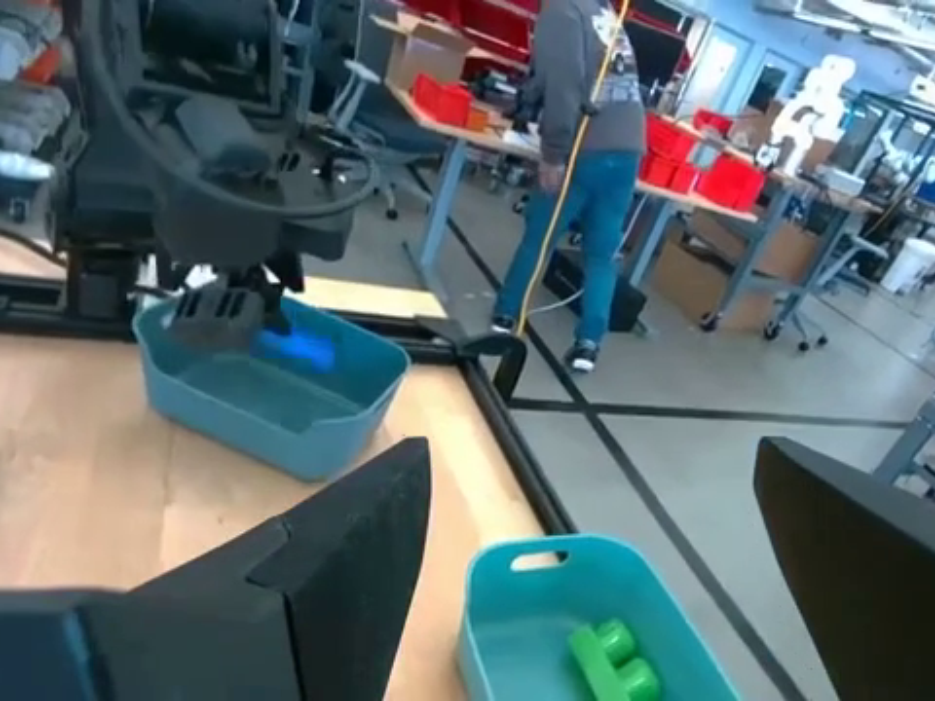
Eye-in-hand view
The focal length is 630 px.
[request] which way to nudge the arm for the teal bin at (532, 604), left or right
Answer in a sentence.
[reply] The teal bin at (532, 604) lies to the gripper's left.
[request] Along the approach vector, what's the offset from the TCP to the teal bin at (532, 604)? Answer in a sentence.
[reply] Only counting the approach direction, the teal bin at (532, 604) is forward of the fingertip plane by 26.4 centimetres.
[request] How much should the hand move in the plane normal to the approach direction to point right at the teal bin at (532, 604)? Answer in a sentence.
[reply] The sideways and vertical offset from the gripper's axis to the teal bin at (532, 604) is 1.2 centimetres to the left and 27.3 centimetres down.
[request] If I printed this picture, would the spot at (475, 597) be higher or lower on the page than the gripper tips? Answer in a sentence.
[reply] The spot at (475, 597) is lower in the picture.
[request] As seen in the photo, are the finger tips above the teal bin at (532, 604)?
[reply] Yes.
